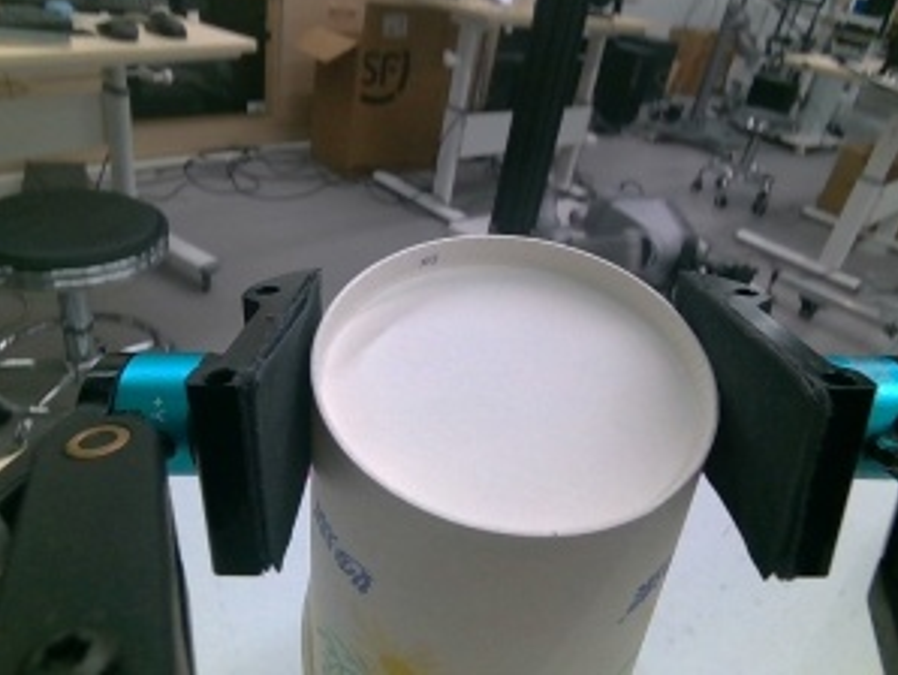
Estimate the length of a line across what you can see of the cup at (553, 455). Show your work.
True span ≈ 4.7 cm
Edges: (314, 455), (706, 455)
Span in the image = 706 − 314 = 392 px
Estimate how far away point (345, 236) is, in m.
2.127
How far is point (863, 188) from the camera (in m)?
2.317
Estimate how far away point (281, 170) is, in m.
2.538
